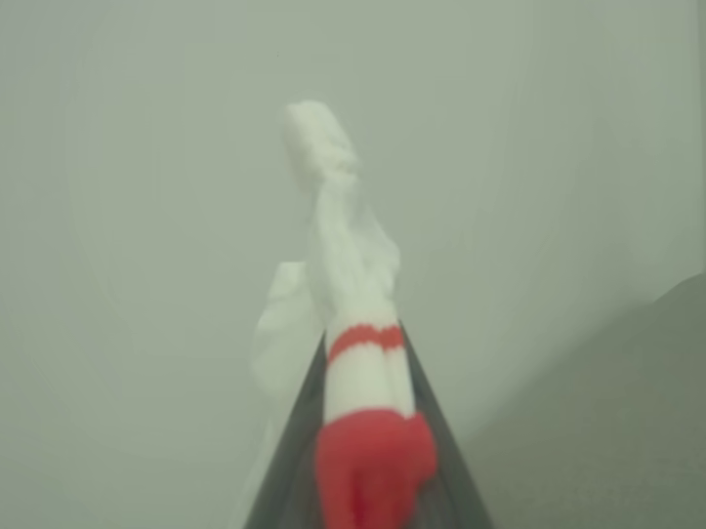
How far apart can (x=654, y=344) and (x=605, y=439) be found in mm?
310

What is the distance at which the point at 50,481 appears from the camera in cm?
45.3

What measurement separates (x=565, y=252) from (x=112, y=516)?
2.918 ft

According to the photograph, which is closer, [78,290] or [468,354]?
[78,290]

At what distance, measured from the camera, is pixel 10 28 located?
0.425 metres

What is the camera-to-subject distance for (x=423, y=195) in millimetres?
732

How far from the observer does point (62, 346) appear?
459mm

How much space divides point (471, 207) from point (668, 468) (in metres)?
0.466

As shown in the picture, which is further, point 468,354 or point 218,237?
point 468,354

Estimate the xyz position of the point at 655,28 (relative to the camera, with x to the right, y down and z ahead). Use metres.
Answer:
(0.698, -0.545, 1.067)

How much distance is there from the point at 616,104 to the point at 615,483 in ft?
2.839

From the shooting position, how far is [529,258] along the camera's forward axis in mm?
894

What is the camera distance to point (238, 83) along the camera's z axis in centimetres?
55.2

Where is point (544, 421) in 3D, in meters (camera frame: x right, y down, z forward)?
(0.284, 0.231, 0.677)

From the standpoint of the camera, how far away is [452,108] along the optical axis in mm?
752

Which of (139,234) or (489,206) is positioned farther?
(489,206)

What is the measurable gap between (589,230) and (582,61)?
1.149ft

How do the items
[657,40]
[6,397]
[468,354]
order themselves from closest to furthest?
[6,397], [468,354], [657,40]

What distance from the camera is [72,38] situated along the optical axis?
1.489 ft

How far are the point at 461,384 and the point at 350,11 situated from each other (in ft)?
1.965

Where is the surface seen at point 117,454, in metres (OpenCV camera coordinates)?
(-0.244, 0.198, 0.491)

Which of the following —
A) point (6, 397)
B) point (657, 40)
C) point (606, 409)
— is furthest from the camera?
point (657, 40)

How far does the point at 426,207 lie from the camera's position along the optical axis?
2.414 feet
